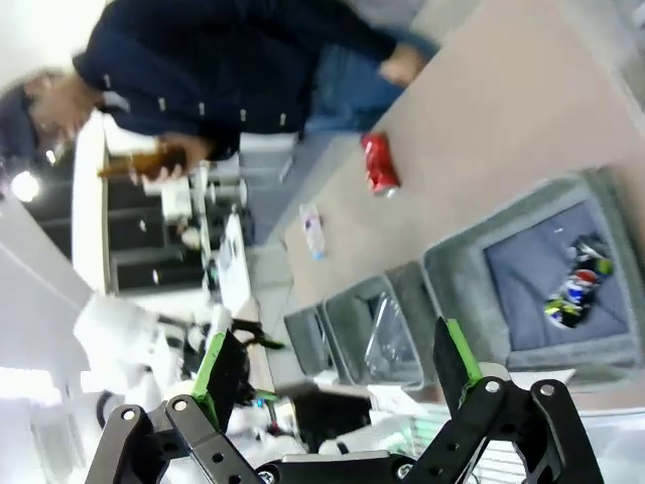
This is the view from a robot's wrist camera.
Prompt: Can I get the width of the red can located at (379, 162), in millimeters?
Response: About 55 mm across.

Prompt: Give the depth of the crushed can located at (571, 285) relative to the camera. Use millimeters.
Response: Approximately 376 mm.

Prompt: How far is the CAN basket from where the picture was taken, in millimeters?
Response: About 523 mm from the camera.

